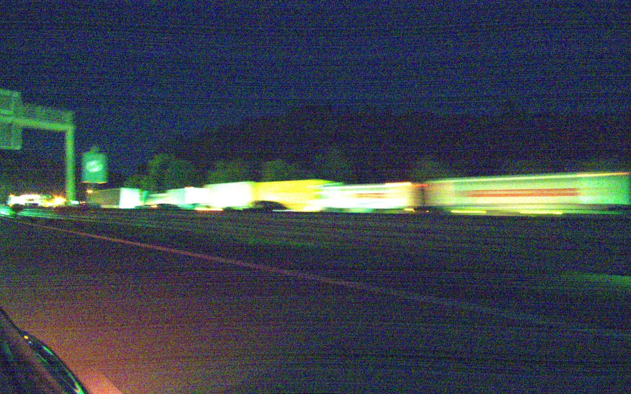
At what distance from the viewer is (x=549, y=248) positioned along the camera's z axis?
5.06 metres

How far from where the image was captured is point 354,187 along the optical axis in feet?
70.3

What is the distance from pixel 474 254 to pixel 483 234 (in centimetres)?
38

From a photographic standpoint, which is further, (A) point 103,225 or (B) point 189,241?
(A) point 103,225

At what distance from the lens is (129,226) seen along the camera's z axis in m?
15.5

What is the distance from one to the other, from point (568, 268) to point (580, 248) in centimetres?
35

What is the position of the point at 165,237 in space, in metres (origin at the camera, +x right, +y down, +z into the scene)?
(-5.77, 1.61, 12.98)

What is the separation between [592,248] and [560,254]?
0.39m

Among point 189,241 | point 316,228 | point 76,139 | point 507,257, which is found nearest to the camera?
point 507,257

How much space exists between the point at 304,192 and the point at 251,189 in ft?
26.7

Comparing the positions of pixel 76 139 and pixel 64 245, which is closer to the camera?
pixel 64 245

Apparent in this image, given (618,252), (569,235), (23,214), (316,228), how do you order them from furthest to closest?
1. (23,214)
2. (316,228)
3. (569,235)
4. (618,252)

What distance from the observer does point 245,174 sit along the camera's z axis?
52.0m

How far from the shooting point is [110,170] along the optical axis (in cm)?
2291

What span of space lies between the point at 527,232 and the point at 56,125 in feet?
103

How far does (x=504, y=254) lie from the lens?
5.47 m

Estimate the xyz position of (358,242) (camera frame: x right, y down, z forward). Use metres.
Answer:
(1.09, 1.02, 7.41)

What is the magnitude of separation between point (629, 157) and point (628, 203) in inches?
3266

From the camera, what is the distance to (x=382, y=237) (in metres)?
6.93

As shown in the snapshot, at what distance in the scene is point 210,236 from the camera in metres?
12.3

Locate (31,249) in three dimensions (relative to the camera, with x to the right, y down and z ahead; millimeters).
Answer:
(-9063, 1683, 10626)

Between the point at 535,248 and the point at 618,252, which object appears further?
the point at 535,248

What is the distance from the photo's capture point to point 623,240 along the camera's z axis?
4530 millimetres
